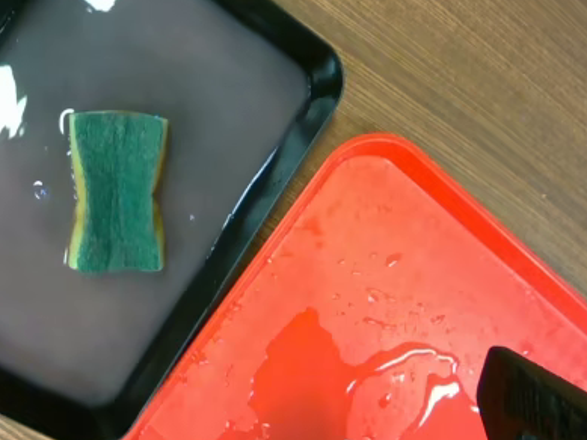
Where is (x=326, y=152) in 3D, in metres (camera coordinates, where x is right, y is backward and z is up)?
(0.021, -0.333, 0.045)

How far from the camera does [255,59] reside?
0.306m

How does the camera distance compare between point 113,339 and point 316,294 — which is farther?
point 316,294

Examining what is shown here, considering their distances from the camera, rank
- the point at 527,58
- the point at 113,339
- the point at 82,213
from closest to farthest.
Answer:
the point at 82,213 → the point at 113,339 → the point at 527,58

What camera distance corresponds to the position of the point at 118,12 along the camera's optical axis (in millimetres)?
274

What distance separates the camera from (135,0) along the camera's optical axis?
0.277 metres

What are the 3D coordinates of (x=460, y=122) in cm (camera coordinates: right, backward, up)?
(12.0, -36.8, 7.1)

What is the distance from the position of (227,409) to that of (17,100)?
0.777 ft

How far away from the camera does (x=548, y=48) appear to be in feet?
1.268

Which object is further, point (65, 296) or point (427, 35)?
point (427, 35)

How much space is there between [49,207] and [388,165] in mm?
224

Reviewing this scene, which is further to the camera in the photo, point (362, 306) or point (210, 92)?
point (362, 306)

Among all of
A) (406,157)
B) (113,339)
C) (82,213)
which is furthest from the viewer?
(406,157)

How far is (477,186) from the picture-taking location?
37.8 cm

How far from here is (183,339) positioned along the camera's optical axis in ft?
0.977

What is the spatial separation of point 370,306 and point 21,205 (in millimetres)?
240

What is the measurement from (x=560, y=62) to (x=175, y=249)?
12.65 inches

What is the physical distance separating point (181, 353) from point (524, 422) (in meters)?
0.241

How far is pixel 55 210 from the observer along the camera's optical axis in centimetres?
27.6

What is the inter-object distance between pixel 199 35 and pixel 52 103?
9.8 centimetres

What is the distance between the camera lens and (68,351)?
28.8cm

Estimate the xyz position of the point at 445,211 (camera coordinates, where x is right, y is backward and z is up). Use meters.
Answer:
(0.108, -0.368, 0.006)

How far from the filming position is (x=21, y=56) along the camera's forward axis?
25.9 cm
